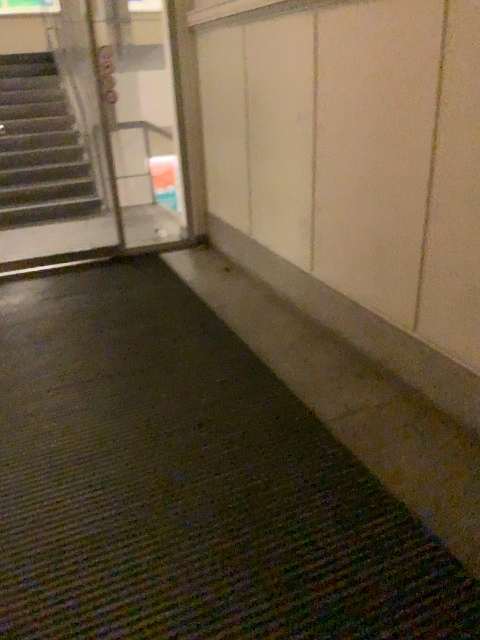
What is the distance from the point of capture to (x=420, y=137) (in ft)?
6.97

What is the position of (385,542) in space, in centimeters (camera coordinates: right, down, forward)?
(48, 75, 175)

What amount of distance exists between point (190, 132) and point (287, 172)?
1767 mm

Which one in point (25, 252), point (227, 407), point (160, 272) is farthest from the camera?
point (25, 252)

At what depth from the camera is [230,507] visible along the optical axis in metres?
1.93

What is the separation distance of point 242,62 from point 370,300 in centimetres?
187

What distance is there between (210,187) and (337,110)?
213cm

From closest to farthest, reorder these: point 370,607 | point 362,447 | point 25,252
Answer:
point 370,607, point 362,447, point 25,252

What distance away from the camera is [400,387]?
257 cm

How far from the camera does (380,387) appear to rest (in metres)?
2.60

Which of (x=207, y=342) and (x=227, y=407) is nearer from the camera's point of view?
(x=227, y=407)

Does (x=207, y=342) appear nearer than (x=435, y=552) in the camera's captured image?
No

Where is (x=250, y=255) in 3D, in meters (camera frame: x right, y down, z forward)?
(0.08, -0.43, 4.02)

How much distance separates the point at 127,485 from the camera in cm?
207

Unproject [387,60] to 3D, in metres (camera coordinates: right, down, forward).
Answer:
(0.61, -1.04, 2.19)

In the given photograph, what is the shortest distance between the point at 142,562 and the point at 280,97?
253 centimetres

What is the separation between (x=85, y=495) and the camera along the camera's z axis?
203 centimetres

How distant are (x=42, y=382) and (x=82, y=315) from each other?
84cm

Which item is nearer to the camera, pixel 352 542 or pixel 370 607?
pixel 370 607

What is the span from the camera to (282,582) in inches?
64.6

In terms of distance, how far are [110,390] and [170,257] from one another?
6.74ft

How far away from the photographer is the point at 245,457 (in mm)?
2186

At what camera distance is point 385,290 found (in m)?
2.53
